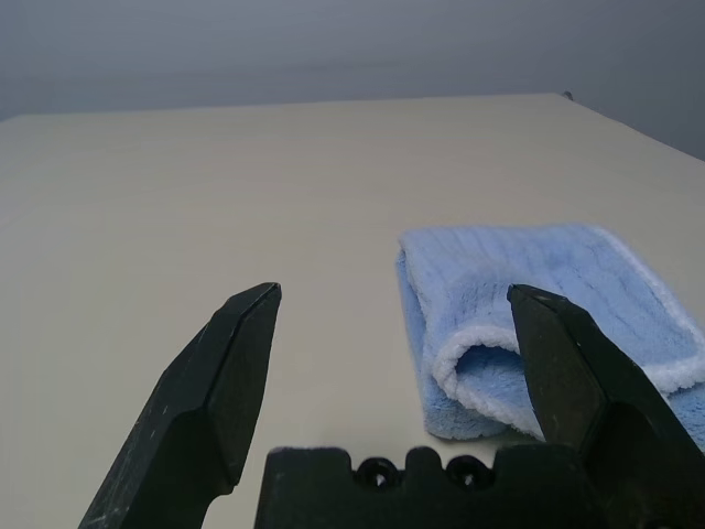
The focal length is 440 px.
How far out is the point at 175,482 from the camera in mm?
72

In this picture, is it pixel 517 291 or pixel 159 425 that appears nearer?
pixel 159 425

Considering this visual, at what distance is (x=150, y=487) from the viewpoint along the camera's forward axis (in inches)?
2.53

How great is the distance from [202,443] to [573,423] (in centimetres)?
7.0

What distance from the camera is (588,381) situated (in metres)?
0.079

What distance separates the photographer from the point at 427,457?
64 mm

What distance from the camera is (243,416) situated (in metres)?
0.094

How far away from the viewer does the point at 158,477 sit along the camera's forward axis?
0.067m

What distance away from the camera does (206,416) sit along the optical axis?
76mm

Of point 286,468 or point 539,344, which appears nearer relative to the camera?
point 286,468

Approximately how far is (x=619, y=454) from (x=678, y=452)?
1.1cm

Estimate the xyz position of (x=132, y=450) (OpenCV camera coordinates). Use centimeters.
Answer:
(-3.4, 3.0, 6.8)

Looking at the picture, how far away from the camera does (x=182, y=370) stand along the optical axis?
83 millimetres

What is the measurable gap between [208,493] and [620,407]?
0.249 ft

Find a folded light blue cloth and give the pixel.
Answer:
[604,292]

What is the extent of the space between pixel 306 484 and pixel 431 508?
0.017m

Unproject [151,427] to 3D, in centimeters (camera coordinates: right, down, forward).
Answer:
(-3.3, 2.7, 7.1)

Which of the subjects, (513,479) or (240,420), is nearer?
(513,479)
